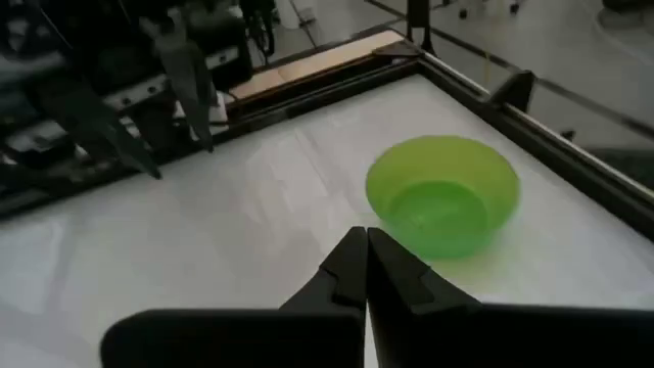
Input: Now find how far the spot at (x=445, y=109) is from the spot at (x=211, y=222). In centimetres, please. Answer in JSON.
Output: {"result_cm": 32.8}
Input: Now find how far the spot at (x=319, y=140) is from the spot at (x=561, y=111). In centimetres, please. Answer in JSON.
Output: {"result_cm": 163.4}
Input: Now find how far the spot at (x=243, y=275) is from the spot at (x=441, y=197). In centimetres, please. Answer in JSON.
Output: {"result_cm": 20.6}
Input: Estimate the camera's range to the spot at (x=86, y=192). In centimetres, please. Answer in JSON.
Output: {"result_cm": 46.5}
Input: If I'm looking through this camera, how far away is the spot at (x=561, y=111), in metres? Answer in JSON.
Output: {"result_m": 1.581}
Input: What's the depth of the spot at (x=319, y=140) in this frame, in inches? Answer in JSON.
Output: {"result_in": 17.6}
